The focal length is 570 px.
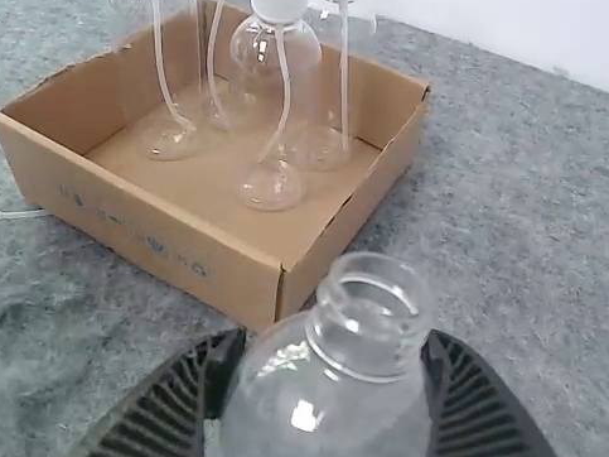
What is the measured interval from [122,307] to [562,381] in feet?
0.661

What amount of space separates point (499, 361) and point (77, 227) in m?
0.212

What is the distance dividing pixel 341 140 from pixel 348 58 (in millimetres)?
56

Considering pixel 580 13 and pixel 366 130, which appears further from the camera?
pixel 580 13

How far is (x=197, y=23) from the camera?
0.961 feet

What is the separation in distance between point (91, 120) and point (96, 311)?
112mm

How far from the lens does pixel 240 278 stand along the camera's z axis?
23.0cm

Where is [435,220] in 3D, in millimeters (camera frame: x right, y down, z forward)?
(73, -5, 315)

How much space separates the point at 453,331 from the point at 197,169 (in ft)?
0.538

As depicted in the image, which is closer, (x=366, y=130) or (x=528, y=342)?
(x=528, y=342)

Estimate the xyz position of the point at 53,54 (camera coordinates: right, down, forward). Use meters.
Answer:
(-0.167, -0.116, 0.388)

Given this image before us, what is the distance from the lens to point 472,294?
282 millimetres

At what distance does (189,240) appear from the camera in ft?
0.761

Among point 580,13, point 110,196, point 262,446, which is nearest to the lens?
point 262,446

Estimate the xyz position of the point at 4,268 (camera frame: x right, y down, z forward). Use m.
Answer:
(-0.138, 0.018, 0.270)

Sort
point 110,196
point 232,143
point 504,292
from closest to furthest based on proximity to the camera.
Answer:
point 110,196 → point 504,292 → point 232,143

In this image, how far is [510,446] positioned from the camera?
8.8 cm

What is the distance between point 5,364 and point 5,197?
99mm

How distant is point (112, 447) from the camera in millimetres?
88

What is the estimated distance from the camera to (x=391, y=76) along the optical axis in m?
0.310

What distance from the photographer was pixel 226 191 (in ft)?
1.029

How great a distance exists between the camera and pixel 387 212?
315 millimetres

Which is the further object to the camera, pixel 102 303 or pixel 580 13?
pixel 580 13
